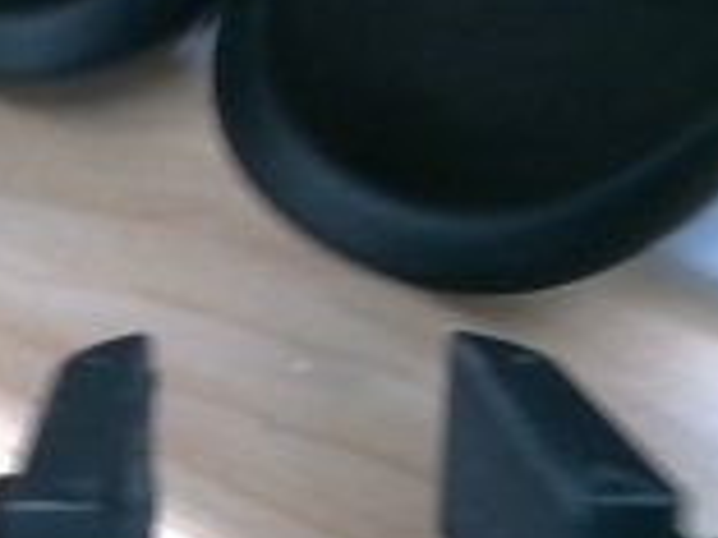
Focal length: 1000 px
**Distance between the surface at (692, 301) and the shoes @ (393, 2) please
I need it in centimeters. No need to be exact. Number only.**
8

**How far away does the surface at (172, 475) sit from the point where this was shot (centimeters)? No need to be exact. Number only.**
18

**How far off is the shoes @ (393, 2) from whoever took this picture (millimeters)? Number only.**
172

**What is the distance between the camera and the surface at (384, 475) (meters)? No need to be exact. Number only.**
0.18

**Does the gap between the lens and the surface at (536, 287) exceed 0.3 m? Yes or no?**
No

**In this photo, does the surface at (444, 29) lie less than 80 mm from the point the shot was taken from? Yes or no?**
No

